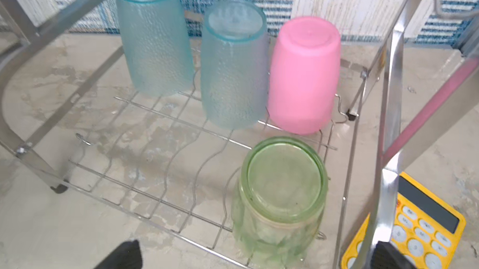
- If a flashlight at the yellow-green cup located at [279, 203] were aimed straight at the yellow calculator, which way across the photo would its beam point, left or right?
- right
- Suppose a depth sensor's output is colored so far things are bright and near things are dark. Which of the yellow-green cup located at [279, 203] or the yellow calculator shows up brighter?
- the yellow calculator
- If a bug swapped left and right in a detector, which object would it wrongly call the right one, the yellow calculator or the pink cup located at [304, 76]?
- the pink cup
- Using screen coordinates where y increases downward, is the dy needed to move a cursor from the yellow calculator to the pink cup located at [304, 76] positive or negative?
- negative
